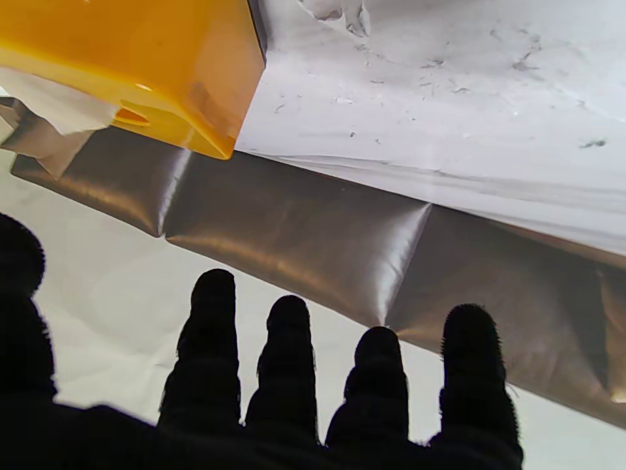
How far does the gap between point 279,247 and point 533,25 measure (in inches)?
16.90

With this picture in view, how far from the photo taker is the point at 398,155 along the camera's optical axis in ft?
1.171

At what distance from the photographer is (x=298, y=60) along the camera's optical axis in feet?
0.746

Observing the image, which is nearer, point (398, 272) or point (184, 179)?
point (398, 272)

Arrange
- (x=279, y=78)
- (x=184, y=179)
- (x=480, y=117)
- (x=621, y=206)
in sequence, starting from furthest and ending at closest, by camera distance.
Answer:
(x=184, y=179)
(x=621, y=206)
(x=279, y=78)
(x=480, y=117)

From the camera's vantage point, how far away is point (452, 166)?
338 mm

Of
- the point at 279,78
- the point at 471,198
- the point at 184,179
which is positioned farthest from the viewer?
the point at 184,179

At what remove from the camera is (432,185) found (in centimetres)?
42.8

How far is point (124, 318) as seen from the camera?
1.847ft

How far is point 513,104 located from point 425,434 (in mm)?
435

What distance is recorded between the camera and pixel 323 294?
527 mm

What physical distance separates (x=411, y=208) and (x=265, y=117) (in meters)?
0.261

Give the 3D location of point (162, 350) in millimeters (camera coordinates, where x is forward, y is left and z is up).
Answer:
(546, 244, -185)

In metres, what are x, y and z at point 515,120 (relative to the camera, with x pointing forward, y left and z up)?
(0.224, -0.117, 0.067)

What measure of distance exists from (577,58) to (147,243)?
582 mm

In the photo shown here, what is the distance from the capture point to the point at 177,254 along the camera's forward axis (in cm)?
56.9

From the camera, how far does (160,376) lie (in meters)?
0.539

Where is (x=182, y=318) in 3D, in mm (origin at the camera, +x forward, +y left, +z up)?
(549, 210, -134)

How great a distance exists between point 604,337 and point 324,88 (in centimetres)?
47.4

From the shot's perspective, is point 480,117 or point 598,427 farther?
point 598,427

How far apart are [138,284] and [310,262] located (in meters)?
0.295

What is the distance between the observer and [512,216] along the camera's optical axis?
1.473 ft
